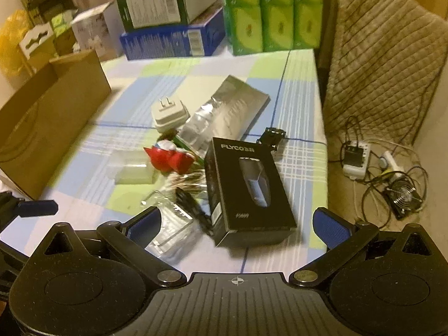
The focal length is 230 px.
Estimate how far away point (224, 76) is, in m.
0.495
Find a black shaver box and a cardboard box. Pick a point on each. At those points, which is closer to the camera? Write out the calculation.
Black shaver box: pixel (249, 189), depth ≈ 24.1 cm
Cardboard box: pixel (48, 122), depth ≈ 33.1 cm
Compare the depths: 24.1 < 33.1
Closer: black shaver box
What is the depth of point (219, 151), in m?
0.267
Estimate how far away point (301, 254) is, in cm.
24.4
